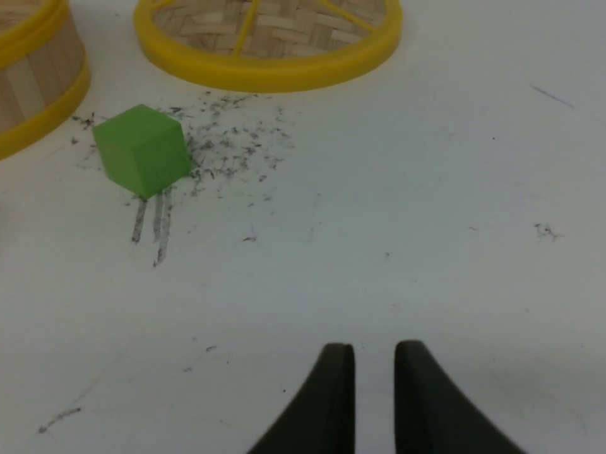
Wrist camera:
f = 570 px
The green cube width in mm? Leave out the unit. 44
